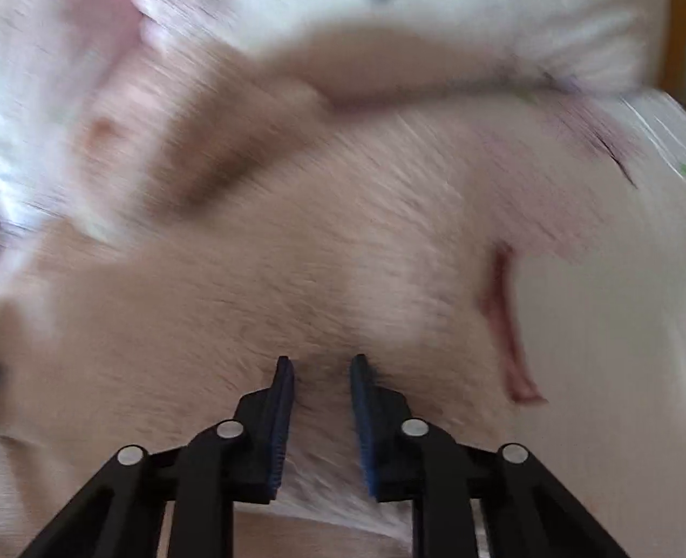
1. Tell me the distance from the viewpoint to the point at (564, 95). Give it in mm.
240 millimeters.
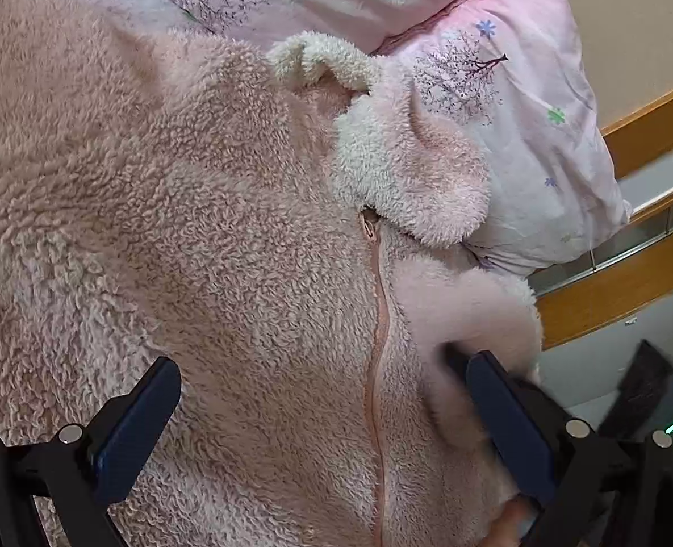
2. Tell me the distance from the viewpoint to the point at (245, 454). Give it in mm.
130 millimeters.
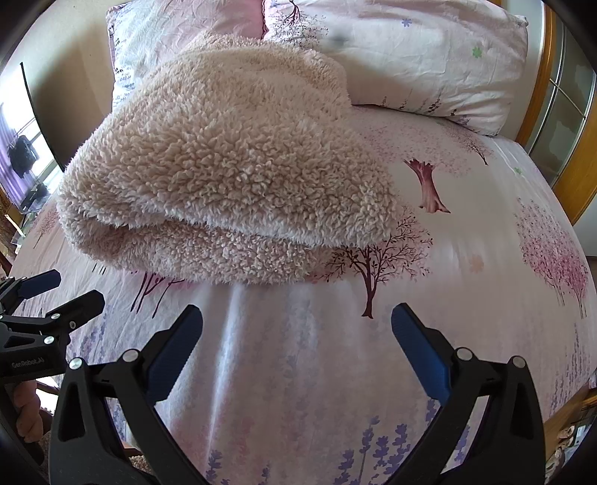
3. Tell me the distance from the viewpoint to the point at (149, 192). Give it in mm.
93 millimeters.
